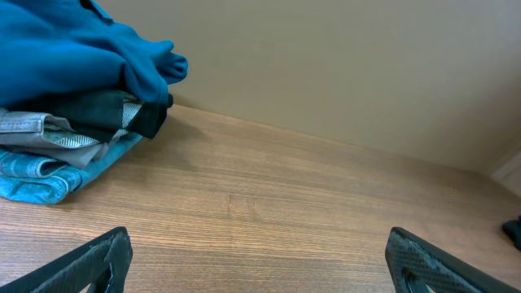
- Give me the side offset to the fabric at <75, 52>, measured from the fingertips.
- Best guess: 19.1 cm to the left.
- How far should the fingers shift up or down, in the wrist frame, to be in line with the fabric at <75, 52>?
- Go 4.1 cm up.
